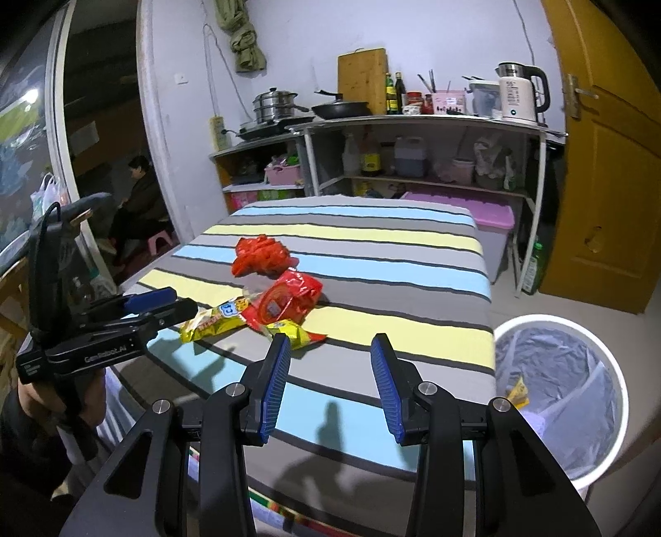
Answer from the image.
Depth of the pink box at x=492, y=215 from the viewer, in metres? 0.869
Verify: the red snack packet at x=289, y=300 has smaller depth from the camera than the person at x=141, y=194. yes
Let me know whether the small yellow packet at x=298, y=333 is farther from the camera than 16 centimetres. yes
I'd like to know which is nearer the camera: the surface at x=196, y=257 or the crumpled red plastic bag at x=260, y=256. crumpled red plastic bag at x=260, y=256
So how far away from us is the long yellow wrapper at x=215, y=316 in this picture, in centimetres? 25.0
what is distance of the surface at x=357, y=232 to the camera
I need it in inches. 16.8
